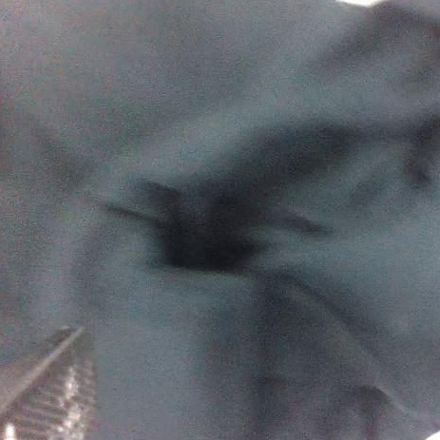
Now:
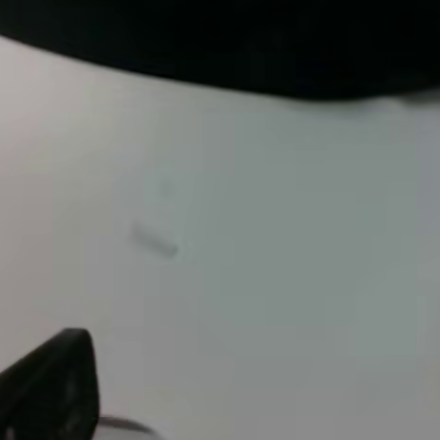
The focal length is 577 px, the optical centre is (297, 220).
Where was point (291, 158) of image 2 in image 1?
out of view
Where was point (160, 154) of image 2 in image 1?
out of view
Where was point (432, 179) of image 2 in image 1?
out of view
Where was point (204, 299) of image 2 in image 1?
out of view
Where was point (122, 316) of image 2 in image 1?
out of view
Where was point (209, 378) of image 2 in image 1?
out of view
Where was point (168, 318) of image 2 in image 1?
out of view
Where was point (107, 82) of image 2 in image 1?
out of view
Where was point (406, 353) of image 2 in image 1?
out of view
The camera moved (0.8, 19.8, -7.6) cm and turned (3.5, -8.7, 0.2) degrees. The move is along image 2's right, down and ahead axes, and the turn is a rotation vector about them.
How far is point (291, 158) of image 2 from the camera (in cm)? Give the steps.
Match in image 1: out of view, so can't triangulate
Depth: about 35.7 cm
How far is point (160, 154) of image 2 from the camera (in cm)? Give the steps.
Match in image 1: out of view, so can't triangulate
Depth: about 35.8 cm
